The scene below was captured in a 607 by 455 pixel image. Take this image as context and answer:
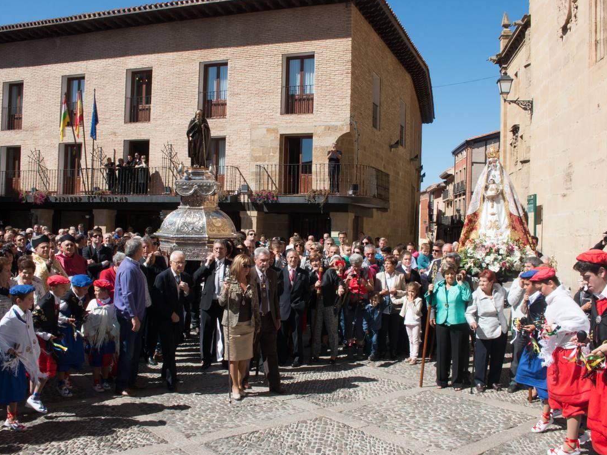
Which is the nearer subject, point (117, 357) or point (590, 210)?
point (117, 357)

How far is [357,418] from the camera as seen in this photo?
19.0ft

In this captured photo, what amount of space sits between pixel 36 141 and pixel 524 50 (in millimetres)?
20234

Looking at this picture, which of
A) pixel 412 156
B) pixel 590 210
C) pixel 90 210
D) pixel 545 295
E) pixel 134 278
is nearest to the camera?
pixel 545 295

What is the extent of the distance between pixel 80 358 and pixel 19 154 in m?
21.1

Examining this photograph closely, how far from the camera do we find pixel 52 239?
11.3 meters

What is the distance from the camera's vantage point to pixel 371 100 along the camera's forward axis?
21.4 metres

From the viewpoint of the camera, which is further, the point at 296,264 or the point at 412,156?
the point at 412,156

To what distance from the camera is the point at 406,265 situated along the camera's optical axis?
8.92 metres

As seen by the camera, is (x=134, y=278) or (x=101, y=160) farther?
(x=101, y=160)

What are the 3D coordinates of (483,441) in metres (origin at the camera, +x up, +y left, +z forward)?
(-1.98, -1.66, 5.19)

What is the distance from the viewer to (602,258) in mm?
4604

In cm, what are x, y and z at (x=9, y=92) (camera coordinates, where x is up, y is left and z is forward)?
(592, 1288, 2452)

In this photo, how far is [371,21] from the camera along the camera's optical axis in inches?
824

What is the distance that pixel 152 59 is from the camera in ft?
71.0

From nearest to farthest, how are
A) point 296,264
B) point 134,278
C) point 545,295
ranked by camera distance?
1. point 545,295
2. point 134,278
3. point 296,264

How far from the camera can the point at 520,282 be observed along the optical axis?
6905 millimetres

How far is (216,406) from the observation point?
610cm

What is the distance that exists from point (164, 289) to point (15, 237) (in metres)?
6.24

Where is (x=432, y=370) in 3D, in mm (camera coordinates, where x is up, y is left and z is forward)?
(-2038, -1844, 8002)

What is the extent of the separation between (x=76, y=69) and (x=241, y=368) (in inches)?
792

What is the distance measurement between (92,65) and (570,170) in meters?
18.4

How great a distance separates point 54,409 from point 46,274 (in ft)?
6.80
